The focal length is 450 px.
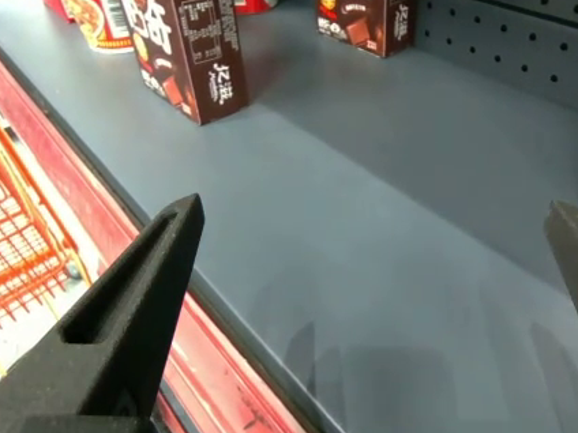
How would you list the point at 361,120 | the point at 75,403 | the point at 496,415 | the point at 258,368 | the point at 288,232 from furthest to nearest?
1. the point at 361,120
2. the point at 288,232
3. the point at 258,368
4. the point at 496,415
5. the point at 75,403

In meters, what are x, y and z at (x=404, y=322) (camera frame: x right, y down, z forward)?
(0.050, 0.046, 0.189)

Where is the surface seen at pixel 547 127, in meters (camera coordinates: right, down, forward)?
(0.170, -0.059, 0.276)

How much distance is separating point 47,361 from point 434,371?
0.462 feet

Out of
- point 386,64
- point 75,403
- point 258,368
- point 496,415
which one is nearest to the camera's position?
point 75,403

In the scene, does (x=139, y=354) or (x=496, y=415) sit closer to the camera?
(x=139, y=354)

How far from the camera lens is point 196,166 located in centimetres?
28.6

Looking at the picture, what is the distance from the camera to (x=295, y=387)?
17.6cm

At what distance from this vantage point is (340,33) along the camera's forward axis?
0.42 m

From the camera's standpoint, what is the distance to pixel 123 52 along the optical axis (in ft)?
1.46

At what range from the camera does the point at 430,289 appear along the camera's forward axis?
0.20 metres

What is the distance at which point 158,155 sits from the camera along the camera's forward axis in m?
0.30

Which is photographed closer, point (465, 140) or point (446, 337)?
point (446, 337)

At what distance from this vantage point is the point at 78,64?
0.42 meters

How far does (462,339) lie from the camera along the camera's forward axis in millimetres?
179

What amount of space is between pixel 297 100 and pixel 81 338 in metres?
0.28

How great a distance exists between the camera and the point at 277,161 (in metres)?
0.28

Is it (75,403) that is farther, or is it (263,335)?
(263,335)

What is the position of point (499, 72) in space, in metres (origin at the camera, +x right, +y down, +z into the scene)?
(0.167, -0.114, 0.337)

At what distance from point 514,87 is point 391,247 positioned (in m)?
0.19

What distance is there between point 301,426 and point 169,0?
257 millimetres

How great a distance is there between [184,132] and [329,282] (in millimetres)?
167
